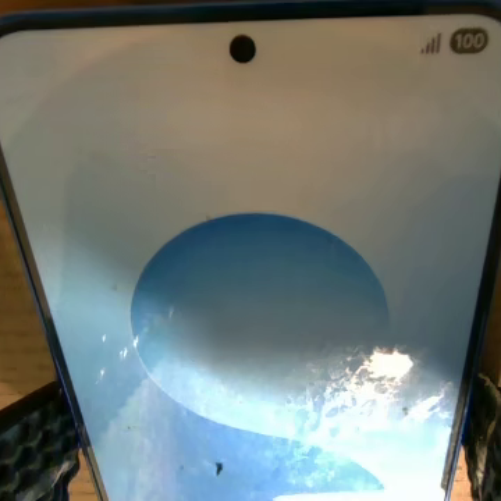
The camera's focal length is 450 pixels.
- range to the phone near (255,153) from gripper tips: 0.057 meters
